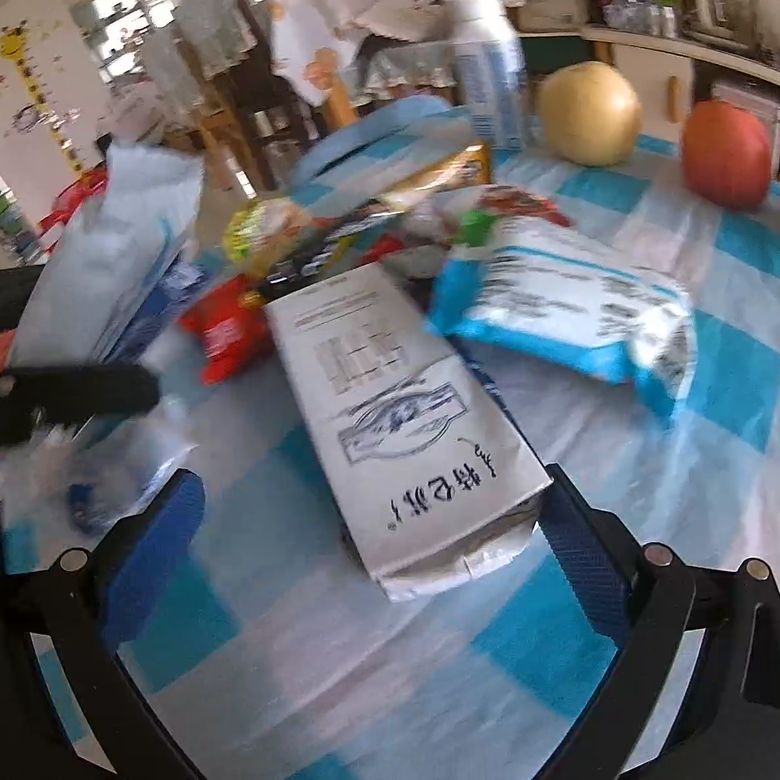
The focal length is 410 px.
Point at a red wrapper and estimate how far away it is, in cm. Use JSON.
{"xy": [223, 331], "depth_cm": 19.7}
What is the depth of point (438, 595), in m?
0.111
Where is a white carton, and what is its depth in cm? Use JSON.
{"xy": [402, 409], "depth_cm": 11.9}
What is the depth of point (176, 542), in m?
0.088
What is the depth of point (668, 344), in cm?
10.8
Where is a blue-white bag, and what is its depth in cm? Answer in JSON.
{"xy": [567, 316], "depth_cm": 11.1}
